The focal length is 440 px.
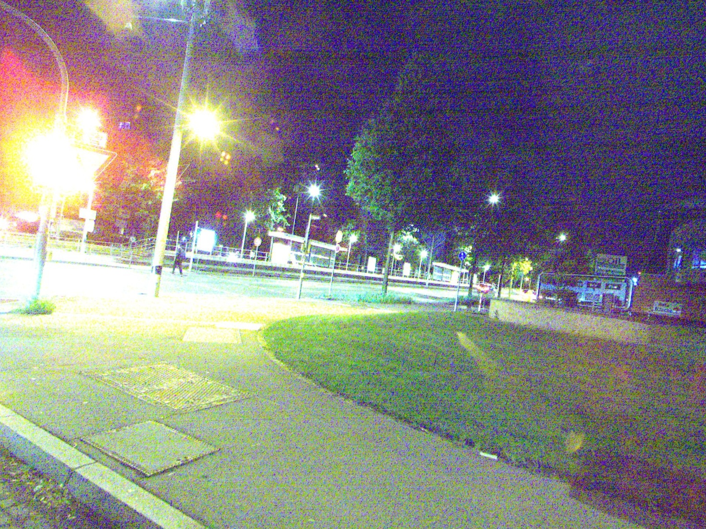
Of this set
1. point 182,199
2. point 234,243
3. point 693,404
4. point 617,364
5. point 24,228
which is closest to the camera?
point 693,404

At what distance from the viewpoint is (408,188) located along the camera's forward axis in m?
23.4

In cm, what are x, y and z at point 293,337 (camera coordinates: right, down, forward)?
(-109, 127, 799)

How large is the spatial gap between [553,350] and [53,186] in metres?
9.42

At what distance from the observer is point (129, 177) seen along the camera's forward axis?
46190 millimetres

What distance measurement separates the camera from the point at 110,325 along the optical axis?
7.87m

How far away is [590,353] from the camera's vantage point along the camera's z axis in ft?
19.8

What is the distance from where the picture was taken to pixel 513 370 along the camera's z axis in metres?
5.58

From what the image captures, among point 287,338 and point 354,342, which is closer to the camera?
point 354,342

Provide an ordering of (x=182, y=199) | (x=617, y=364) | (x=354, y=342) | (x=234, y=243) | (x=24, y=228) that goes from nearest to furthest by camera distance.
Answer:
(x=617, y=364)
(x=354, y=342)
(x=182, y=199)
(x=24, y=228)
(x=234, y=243)

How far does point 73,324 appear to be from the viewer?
7.74m

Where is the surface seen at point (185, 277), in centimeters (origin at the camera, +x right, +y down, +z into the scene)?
(-928, 69, 2475)

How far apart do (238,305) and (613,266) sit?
5794 cm

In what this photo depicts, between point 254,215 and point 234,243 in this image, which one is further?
point 234,243

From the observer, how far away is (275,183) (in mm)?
57463

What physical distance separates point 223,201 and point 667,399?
64.4 meters

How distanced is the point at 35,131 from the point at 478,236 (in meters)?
44.0

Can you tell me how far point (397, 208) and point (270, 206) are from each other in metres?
38.5

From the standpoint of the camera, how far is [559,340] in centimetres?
650

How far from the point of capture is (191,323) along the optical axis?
910 centimetres

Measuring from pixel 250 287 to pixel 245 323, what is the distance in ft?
48.5

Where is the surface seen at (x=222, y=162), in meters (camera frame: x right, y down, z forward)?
(-21.85, -16.46, 75.13)
